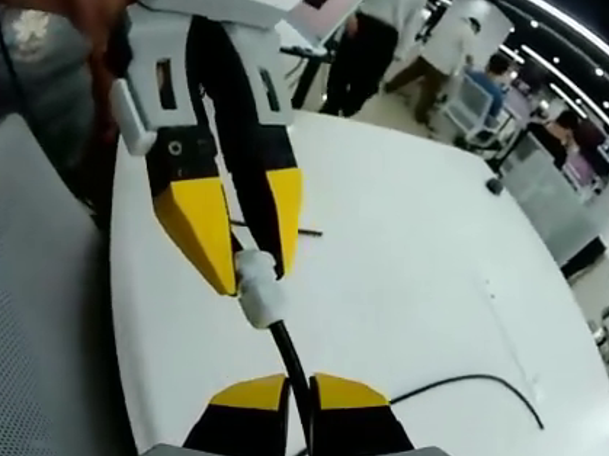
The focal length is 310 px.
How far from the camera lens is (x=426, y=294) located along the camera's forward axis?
0.442 metres

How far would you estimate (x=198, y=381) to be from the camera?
9.57 inches

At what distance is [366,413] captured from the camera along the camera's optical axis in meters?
0.075

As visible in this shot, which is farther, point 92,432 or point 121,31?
point 92,432

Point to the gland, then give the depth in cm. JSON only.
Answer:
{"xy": [256, 288], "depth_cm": 12.3}

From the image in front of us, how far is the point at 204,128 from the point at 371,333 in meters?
0.320

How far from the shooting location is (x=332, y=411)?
7.7 cm

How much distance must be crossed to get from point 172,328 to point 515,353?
56.6 cm

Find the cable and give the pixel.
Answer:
[289,359]

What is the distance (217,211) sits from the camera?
0.115 m

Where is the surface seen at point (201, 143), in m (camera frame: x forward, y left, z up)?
(0.112, 0.040, 0.033)

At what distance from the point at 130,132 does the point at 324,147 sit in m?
0.515

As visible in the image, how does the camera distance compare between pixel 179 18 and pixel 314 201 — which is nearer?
pixel 179 18

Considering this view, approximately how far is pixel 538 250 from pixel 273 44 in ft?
3.386

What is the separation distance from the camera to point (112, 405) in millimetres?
201

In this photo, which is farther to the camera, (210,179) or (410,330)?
(410,330)

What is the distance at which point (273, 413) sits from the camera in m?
0.075

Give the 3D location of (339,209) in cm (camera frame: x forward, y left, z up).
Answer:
(48.2, -5.5, 2.8)

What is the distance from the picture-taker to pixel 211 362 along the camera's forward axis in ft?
0.854
